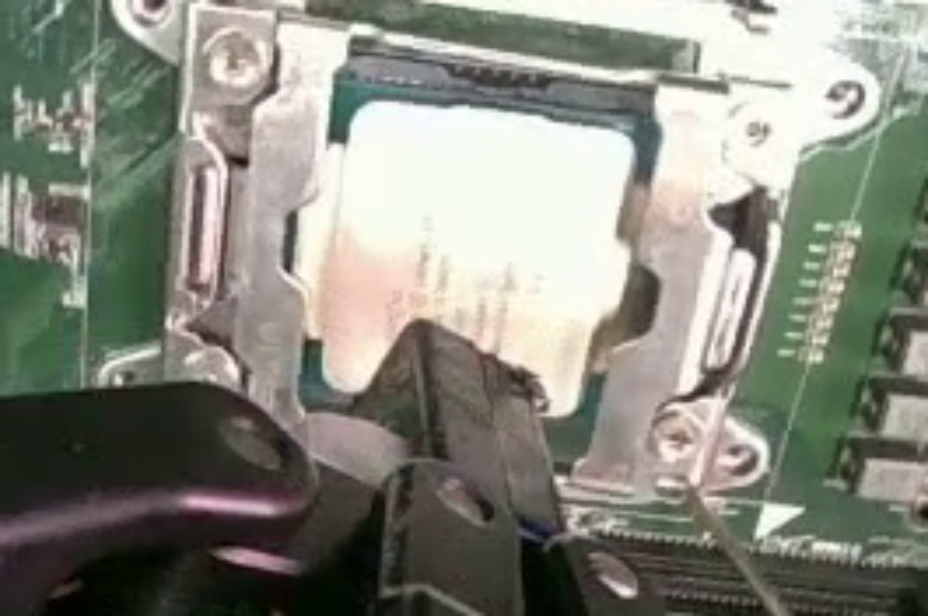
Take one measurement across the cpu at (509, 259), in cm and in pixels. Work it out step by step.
Physical span ≈ 4.5 cm
Edges: (300, 233), (627, 274)
Apparent span = √((627 - 300)² + (274 - 233)²) = 330 px
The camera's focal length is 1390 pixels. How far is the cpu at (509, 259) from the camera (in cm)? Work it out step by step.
Depth = focal length · physical span / apparent span = 1390 · 4.5 / 330 = 19.0 cm
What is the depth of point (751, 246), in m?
0.189
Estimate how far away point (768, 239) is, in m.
0.190
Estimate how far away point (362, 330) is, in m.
0.198
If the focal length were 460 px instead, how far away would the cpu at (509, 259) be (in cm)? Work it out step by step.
Depth = focal length · physical span / apparent span = 460 · 4.5 / 330 = 6.3 cm
